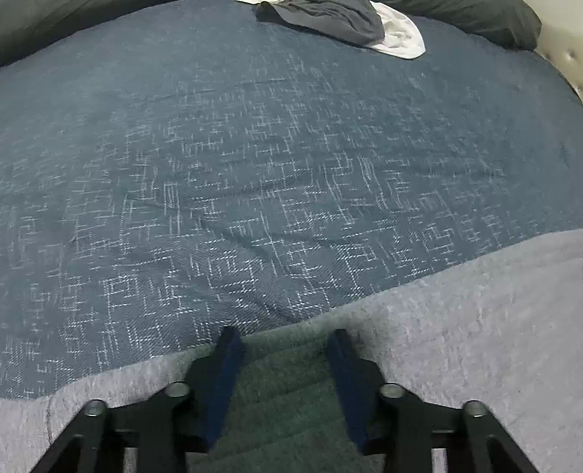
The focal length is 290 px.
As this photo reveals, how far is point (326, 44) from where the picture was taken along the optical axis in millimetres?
344

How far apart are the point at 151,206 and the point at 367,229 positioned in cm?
14.2

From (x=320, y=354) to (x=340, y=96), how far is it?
24.2 centimetres

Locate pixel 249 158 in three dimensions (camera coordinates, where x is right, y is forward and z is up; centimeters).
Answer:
(-3.0, 20.3, 5.7)

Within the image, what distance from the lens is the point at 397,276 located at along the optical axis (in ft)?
0.546

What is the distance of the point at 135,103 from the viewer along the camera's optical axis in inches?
9.19

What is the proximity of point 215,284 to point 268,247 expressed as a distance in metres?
0.038

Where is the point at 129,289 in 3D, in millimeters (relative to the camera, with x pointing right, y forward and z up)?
(-91, 142, -29)

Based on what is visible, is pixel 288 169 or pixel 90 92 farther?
pixel 90 92

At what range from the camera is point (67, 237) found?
6.03 inches

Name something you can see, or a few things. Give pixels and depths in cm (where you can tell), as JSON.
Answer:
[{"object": "spread garment", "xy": [447, 337]}, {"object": "bedspread", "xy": [236, 150], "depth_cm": 20.6}]

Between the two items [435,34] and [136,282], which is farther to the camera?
[435,34]

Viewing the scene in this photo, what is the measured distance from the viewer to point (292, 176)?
197mm

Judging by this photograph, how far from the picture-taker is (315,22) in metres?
0.353

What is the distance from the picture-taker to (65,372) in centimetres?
11.0

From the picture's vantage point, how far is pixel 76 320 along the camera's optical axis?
0.127 meters

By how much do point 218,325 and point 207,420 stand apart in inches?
2.94

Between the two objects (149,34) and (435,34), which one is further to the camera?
(435,34)
